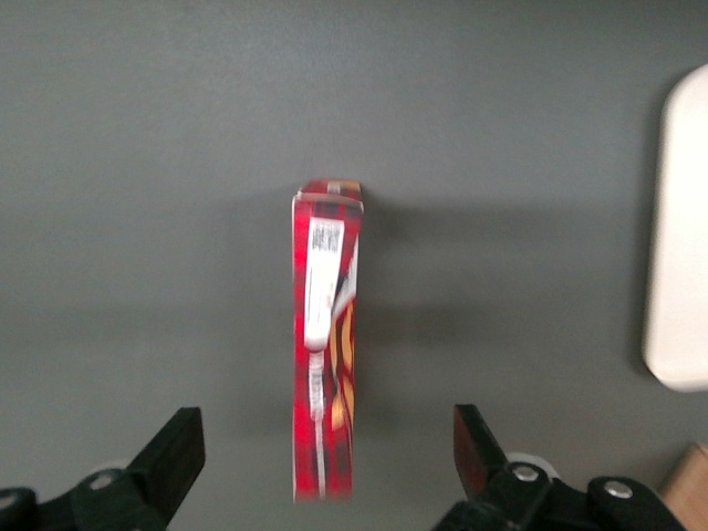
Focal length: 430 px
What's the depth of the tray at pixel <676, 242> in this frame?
35 cm
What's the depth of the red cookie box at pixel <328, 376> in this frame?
27 cm
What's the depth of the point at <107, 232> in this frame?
35 cm
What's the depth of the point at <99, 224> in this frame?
34 cm
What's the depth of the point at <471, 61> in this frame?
31 cm
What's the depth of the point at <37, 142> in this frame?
32 cm
